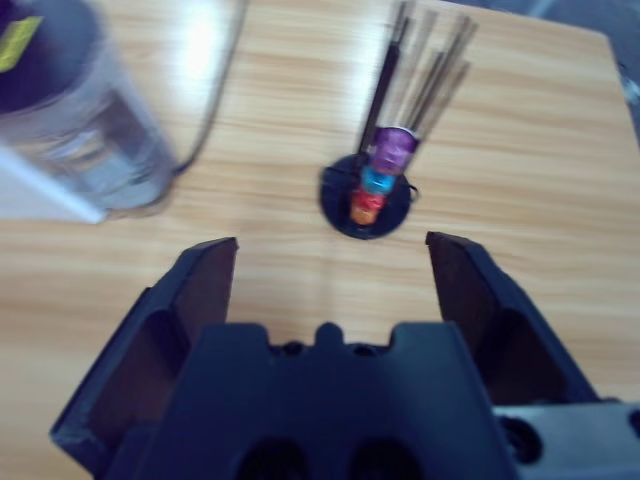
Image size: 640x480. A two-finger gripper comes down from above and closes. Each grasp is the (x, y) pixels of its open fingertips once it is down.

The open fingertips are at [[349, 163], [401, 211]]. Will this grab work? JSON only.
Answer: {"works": false, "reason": "slips"}

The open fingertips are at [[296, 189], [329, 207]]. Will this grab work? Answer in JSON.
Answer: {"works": false, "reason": "finger_hits_object"}

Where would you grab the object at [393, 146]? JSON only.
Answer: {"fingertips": [[358, 82], [402, 100]]}

